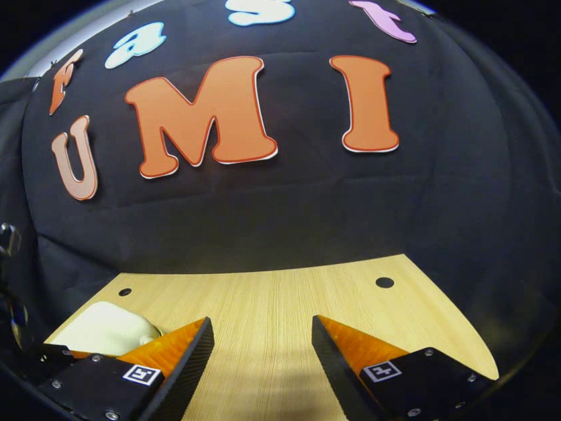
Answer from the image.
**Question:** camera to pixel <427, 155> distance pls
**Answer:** Roughly 48.3 cm from the viewpoint.

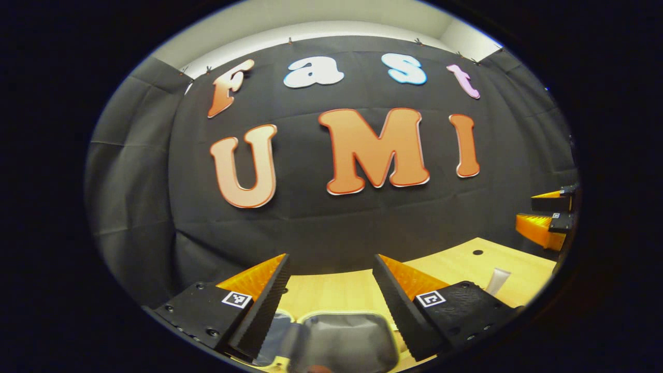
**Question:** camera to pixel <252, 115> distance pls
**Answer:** Roughly 55.8 cm from the viewpoint.

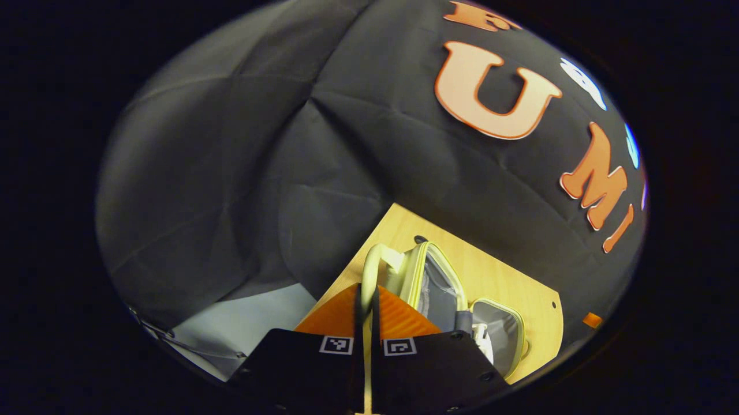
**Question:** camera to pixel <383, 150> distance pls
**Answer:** Roughly 56.0 cm from the viewpoint.

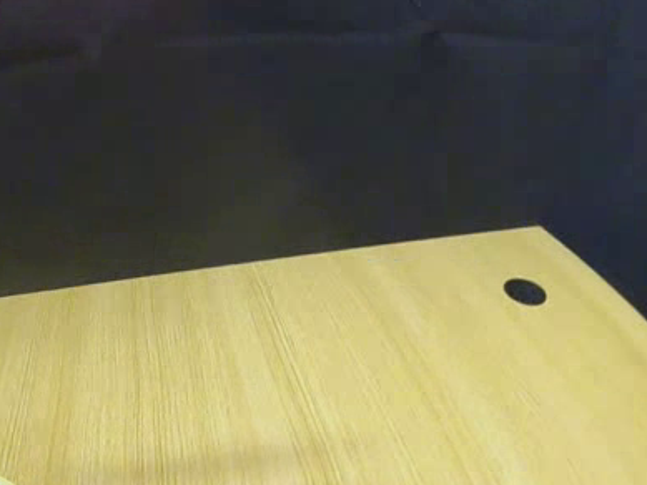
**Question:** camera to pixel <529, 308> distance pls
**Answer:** Roughly 61.0 cm from the viewpoint.

